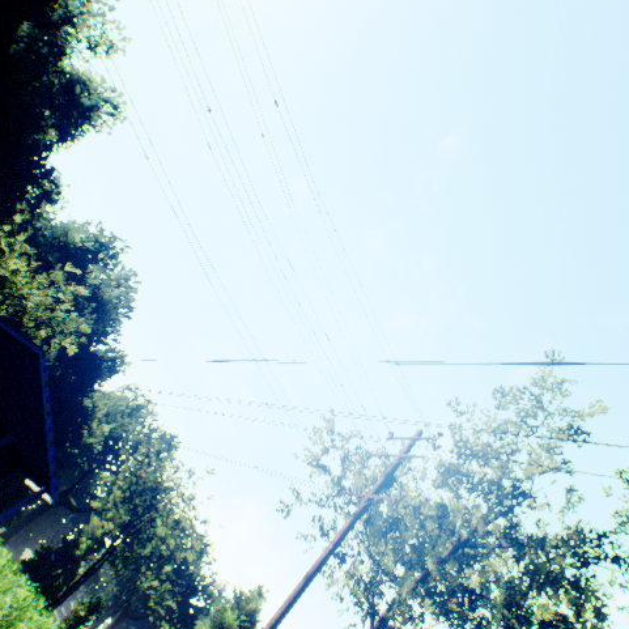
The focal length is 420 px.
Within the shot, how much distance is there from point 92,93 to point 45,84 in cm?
1153

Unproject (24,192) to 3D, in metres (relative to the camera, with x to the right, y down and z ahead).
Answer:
(-34.02, -14.30, 52.92)

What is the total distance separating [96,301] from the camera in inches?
2877

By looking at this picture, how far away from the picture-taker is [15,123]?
1643 inches

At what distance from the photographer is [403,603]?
14.9 meters

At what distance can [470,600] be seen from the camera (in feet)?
68.6

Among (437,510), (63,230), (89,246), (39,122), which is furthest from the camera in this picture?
(89,246)

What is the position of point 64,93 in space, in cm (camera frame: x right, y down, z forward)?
(-2986, -2667, 5391)

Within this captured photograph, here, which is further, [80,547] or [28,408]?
[80,547]

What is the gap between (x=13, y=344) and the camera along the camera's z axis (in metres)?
17.1

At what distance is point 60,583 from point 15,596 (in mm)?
37877

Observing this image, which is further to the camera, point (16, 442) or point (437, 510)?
point (16, 442)

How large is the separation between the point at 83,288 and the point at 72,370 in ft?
67.1

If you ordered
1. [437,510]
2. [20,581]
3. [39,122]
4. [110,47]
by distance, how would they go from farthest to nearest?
[110,47]
[39,122]
[20,581]
[437,510]

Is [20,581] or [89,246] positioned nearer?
[20,581]

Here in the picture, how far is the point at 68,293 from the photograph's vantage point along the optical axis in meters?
46.3

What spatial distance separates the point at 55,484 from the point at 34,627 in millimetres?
8349

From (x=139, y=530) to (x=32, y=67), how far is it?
54674mm

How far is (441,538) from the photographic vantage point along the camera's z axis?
15320 millimetres

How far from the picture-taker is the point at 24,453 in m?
17.0

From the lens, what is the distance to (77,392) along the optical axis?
64528 millimetres

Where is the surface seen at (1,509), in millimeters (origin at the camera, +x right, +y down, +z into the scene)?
(-52027, 32974, 74358)

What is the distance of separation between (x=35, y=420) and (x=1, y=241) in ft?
154
